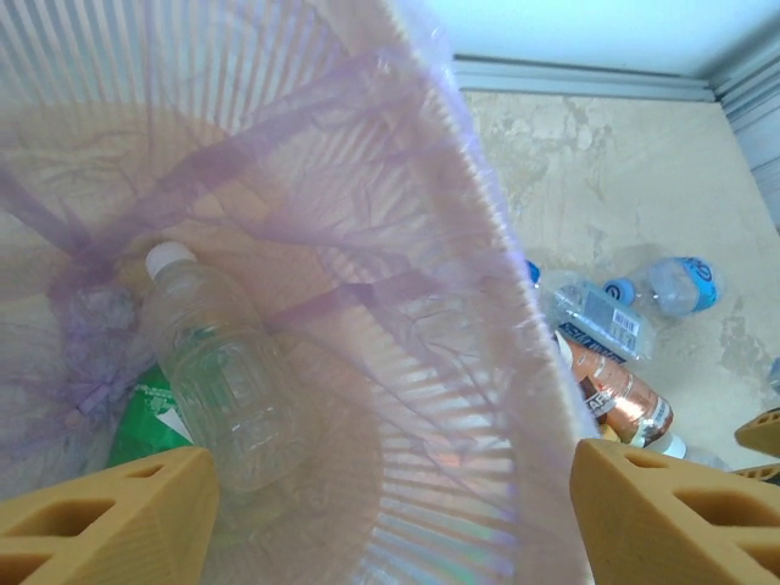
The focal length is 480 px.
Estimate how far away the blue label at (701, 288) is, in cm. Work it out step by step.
True size ≈ 5.9 cm
Opposite edges: (692, 258), (707, 308)
Size in pixels = sqrt((707 - 692)^2 + (308 - 258)^2) = 52 px
Depth = focal length * true size / size in pixels = 480 * 5.9 / 52 = 54.5 cm
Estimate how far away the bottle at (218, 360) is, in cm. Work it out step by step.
True size ≈ 6.1 cm
Opposite edges: (171, 387), (267, 334)
Size in pixels = sqrt((267 - 171)^2 + (387 - 334)^2) = 110 px
Depth = focal length * true size / size in pixels = 480 * 6.1 / 110 = 26.6 cm
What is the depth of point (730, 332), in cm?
60.8
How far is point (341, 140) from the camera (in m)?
0.16
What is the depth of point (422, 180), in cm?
13.4
